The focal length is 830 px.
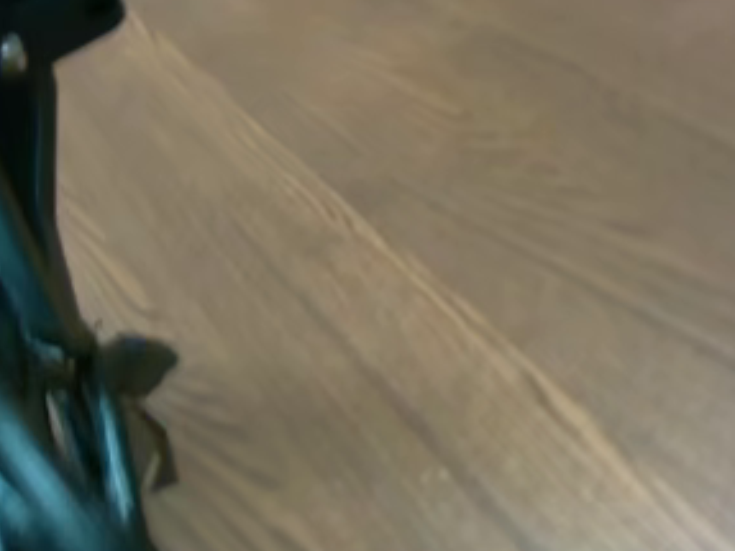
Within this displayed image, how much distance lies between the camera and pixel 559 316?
1.717 feet

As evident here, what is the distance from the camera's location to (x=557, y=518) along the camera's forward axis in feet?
1.456

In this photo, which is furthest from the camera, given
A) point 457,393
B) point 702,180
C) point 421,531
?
point 702,180

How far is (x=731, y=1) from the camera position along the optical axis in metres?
0.671

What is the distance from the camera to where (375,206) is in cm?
62.1

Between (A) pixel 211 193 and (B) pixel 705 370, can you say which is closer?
(B) pixel 705 370

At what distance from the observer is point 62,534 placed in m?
0.096

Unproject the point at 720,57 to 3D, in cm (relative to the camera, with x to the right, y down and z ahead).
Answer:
(25.8, -15.9, 63.5)

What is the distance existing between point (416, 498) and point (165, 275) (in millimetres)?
274

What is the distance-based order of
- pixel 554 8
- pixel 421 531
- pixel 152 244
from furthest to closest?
pixel 554 8 > pixel 152 244 > pixel 421 531

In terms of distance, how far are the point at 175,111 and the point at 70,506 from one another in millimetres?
700

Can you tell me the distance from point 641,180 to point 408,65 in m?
0.236

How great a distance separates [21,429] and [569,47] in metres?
0.649

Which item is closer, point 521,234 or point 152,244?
point 521,234

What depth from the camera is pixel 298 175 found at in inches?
26.09

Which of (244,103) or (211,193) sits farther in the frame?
(244,103)

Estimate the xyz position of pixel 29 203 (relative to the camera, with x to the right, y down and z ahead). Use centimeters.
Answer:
(-5.8, -1.2, 13.8)

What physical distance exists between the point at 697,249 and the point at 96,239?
45.2 cm

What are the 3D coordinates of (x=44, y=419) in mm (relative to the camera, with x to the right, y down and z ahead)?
(-43, 19, 107)

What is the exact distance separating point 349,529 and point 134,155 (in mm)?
417

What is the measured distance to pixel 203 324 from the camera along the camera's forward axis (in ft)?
1.932

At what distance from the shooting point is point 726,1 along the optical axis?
673 mm

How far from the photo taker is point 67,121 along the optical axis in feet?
2.615
